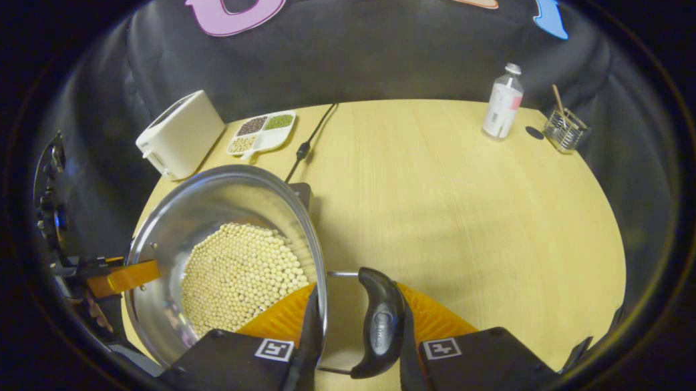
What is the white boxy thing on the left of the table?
A toaster
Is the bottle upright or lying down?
Upright
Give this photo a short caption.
Gripper holding a pot on a wooden table
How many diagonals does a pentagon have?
A pentagon has five diagonals.
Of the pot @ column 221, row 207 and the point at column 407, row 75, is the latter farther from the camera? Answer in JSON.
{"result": true}
